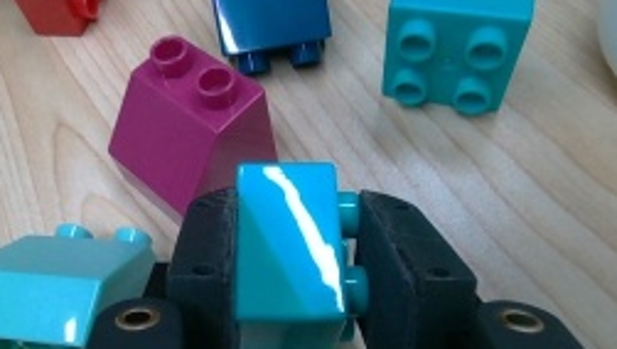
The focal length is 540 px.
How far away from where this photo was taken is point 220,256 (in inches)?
3.00

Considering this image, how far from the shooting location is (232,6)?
151 mm

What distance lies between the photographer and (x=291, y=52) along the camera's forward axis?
0.528 feet

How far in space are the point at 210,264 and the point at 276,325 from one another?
0.059ft

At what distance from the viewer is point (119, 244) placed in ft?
0.381

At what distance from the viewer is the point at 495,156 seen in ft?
0.470

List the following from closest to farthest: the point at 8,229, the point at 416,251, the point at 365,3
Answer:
the point at 416,251
the point at 8,229
the point at 365,3

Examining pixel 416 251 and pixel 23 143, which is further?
pixel 23 143

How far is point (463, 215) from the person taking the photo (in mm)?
134

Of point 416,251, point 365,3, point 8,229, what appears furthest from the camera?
point 365,3

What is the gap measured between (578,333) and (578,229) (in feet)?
0.083

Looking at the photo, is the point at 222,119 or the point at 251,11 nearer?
the point at 222,119

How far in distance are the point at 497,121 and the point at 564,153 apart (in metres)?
0.018

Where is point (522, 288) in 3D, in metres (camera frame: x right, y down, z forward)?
(0.048, 0.026, 0.123)

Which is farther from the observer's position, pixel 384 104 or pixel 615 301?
pixel 384 104

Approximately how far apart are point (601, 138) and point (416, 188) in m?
0.048

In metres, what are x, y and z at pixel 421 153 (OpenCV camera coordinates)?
(0.029, -0.005, 0.145)

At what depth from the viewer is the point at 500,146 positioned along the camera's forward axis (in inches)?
5.70

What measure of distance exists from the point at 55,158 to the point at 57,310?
2.89 inches

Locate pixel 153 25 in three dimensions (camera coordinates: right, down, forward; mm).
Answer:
(-53, -51, 182)

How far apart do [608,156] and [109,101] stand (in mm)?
140

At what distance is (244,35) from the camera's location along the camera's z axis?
152 mm

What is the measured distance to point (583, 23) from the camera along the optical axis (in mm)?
167
